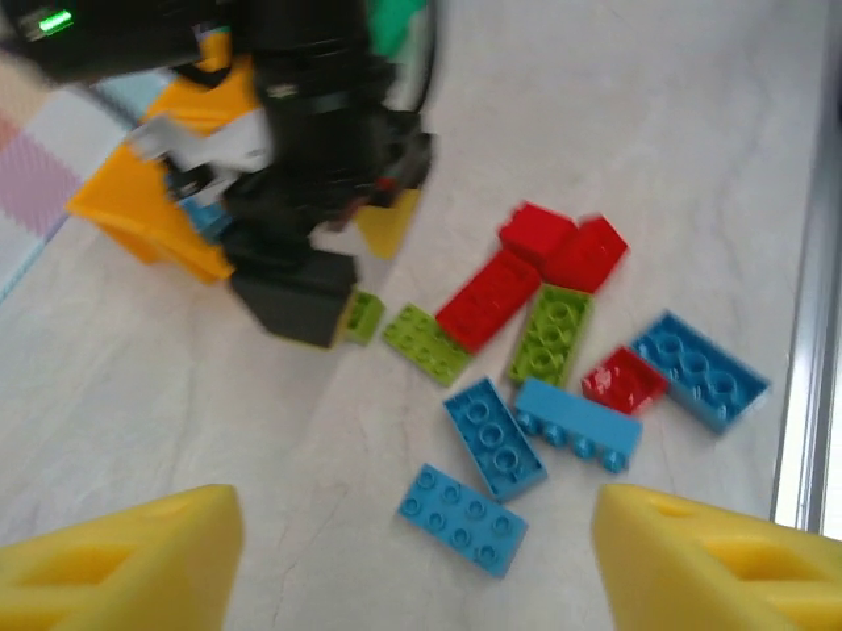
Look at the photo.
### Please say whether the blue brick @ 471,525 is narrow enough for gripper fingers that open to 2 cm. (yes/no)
no

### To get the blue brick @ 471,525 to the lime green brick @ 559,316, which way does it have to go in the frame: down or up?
up

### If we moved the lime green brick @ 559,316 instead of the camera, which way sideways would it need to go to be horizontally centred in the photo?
left

